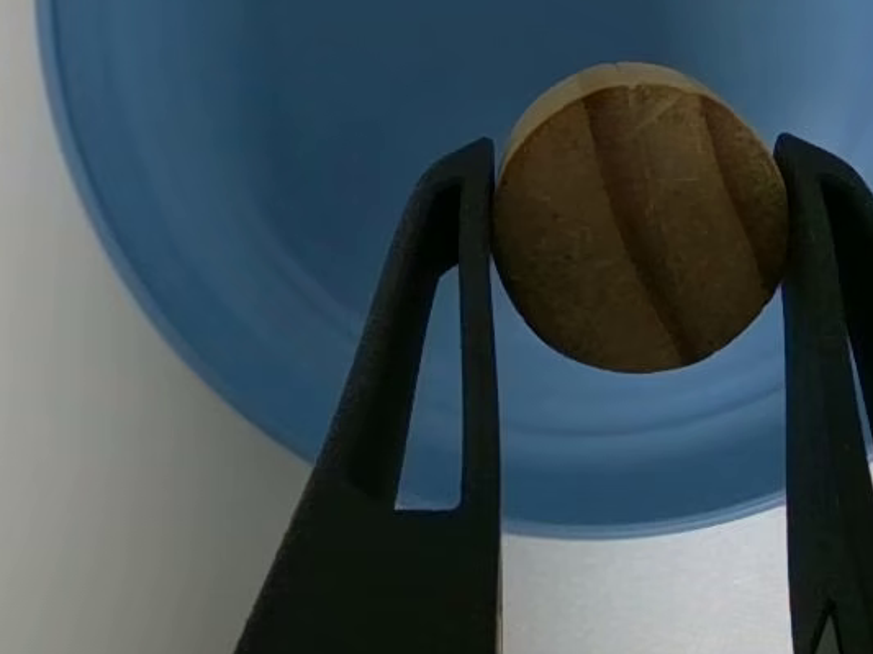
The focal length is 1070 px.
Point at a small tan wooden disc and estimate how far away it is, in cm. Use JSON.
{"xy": [639, 228], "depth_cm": 11.8}
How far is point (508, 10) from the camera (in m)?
0.215
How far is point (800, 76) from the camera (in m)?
0.211
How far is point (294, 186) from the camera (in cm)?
22.0
